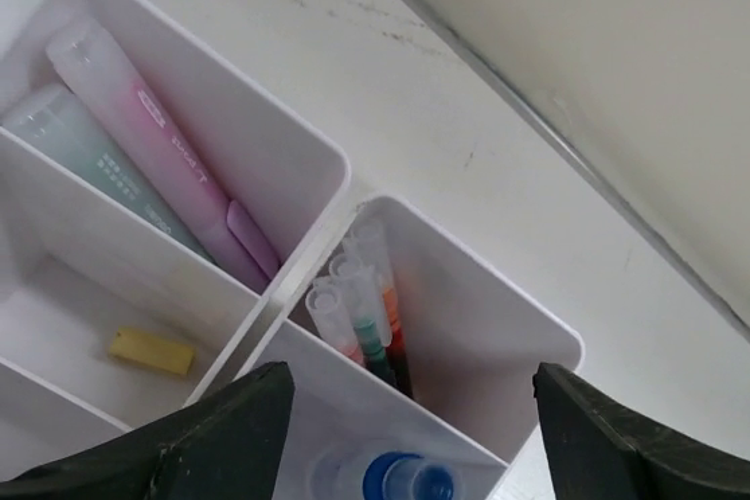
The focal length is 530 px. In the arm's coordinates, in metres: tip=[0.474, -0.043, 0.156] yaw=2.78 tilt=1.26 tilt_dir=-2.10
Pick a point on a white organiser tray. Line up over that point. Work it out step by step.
White organiser tray: pixel (88, 269)
Going straight down, the gripper lands at: (370, 394)
Offset right in the picture ≈ -0.102 m
Offset up in the picture ≈ 0.061 m
Picture right, in the arm's axes = (cos(yaw), sin(yaw)) = (cos(2.78), sin(2.78)) = (-0.935, 0.354)
Picture up, in the arm's axes = (-sin(yaw), cos(yaw)) = (-0.354, -0.935)
Move = offset right * picture right + offset up * picture up = -0.102 * (-0.935, 0.354) + 0.061 * (-0.354, -0.935) = (0.074, -0.093) m
Goal = tip + move = (0.474, -0.043) + (0.074, -0.093) = (0.548, -0.136) m
Length of the move = sqrt(0.074^2 + (-0.093)^2) = 0.119 m
Lined up before the move (within 0.02 m)? 0.119 >= 0.02, so no
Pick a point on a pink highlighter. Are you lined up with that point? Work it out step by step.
Pink highlighter: pixel (90, 61)
Going straight down, the gripper lands at: (370, 394)
Offset right in the picture ≈ -0.096 m
Offset up in the picture ≈ 0.085 m
Picture right, in the arm's axes = (cos(yaw), sin(yaw)) = (cos(2.78), sin(2.78)) = (-0.935, 0.354)
Picture up, in the arm's axes = (-sin(yaw), cos(yaw)) = (-0.354, -0.935)
Move = offset right * picture right + offset up * picture up = -0.096 * (-0.935, 0.354) + 0.085 * (-0.354, -0.935) = (0.060, -0.113) m
Goal = tip + move = (0.474, -0.043) + (0.060, -0.113) = (0.534, -0.156) m
Length of the move = sqrt(0.060^2 + (-0.113)^2) = 0.128 m
Lined up (within 0.02 m)? 0.128 >= 0.02, so no
